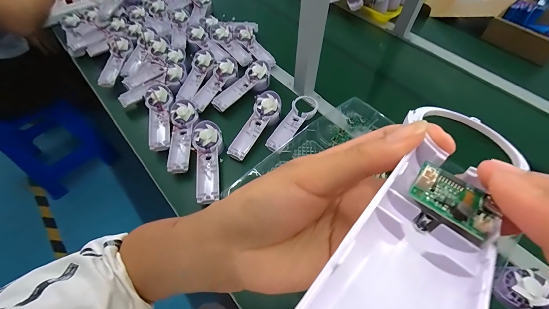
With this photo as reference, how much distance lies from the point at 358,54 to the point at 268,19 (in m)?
0.497

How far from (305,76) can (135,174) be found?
1.091 metres

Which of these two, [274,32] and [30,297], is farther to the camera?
[274,32]

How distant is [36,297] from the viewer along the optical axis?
22.7 cm

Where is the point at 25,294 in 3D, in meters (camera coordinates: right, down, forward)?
(-0.216, 0.122, 0.227)

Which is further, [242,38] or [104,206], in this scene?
[104,206]

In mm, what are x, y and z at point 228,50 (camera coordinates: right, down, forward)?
(-131, -295, 745)

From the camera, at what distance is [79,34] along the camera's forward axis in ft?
2.442

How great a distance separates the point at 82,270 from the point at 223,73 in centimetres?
51.9

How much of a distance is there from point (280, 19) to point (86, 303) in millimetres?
1237

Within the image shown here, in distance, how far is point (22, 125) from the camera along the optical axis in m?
1.059

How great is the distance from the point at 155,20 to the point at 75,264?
80.8 centimetres

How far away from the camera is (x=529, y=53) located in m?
0.789

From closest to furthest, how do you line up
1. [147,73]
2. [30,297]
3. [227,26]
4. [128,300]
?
[30,297] → [128,300] → [147,73] → [227,26]

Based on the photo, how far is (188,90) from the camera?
65.2 centimetres

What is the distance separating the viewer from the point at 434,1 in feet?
3.170

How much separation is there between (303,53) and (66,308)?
1.817 feet

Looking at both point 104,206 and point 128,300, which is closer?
point 128,300

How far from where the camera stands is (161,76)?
2.174 feet

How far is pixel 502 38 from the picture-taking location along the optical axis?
798 mm

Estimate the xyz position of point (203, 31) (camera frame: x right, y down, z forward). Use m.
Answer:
(-0.206, -0.357, 0.763)

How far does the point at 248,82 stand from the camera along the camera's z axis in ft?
2.169

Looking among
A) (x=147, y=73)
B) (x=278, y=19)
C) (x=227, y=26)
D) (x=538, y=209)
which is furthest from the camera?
(x=278, y=19)
